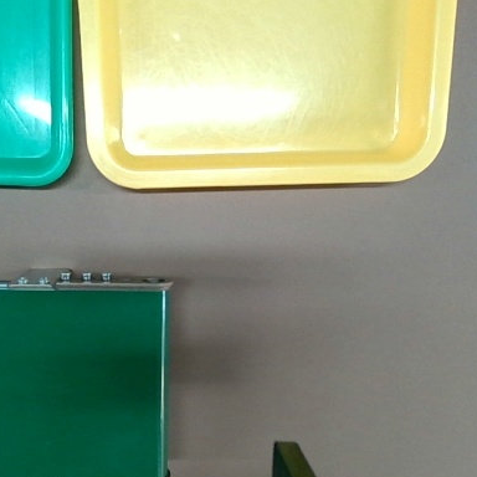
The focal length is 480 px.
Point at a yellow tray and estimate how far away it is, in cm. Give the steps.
Position in the image: (224, 83)
Edges: (85, 83), (449, 83)
Size in pixels = 449 - 85 = 364 px
Real size ≈ 26.4 cm
Depth = focal length × real size / size in pixels = 480 × 26.4 / 364 = 34.8 cm
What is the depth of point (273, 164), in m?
0.37
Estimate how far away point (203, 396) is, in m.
0.42
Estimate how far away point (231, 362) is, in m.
0.42
